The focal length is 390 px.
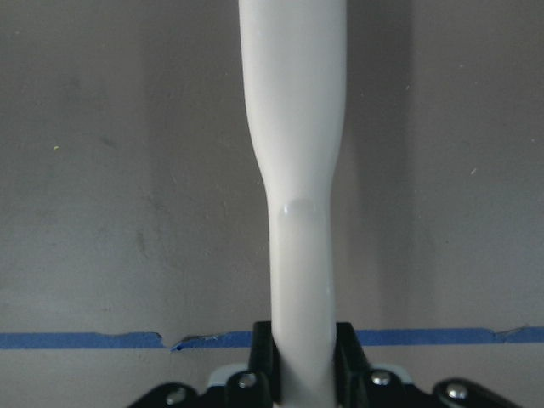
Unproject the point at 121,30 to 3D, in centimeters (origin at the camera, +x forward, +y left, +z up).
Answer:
(20.8, 8.0, 9.3)

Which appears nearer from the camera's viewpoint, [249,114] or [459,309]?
[249,114]

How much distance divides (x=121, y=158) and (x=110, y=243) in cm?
4.9

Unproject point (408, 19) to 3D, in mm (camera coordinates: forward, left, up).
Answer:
(206, -71, 97)

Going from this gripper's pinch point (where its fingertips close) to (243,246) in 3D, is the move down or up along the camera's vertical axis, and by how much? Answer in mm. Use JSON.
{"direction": "up", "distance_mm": 35}

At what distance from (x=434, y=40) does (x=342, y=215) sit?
10.4 centimetres

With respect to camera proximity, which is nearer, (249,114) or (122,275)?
(249,114)

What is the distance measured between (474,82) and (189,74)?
15.2 centimetres

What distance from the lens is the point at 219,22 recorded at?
0.679 ft

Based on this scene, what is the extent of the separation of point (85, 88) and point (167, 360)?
0.525 feet

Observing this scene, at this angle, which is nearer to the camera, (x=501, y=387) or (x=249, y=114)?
(x=249, y=114)

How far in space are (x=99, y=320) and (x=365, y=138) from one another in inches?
7.19

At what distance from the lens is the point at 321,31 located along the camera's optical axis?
0.484ft

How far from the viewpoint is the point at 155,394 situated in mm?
105

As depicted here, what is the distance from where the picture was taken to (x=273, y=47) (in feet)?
0.482

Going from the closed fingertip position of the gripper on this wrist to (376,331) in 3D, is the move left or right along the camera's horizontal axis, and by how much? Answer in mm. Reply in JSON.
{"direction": "right", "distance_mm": 47}

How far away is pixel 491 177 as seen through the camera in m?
0.216

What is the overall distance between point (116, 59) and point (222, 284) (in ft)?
0.442

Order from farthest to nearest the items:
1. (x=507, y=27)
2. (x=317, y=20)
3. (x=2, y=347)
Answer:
1. (x=2, y=347)
2. (x=507, y=27)
3. (x=317, y=20)

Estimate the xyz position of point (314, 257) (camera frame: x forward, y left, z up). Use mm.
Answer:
(142, -15, -19)

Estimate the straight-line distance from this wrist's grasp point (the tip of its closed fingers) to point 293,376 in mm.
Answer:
25

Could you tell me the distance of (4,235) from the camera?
22.3 cm

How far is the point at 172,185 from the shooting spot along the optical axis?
0.218 m

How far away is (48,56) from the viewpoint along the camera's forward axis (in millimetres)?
210

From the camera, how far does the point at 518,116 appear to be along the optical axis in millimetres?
212

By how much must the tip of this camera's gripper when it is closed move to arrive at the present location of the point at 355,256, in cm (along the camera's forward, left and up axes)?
(6.2, -3.4, 2.9)

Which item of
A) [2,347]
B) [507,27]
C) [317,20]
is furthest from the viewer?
[2,347]
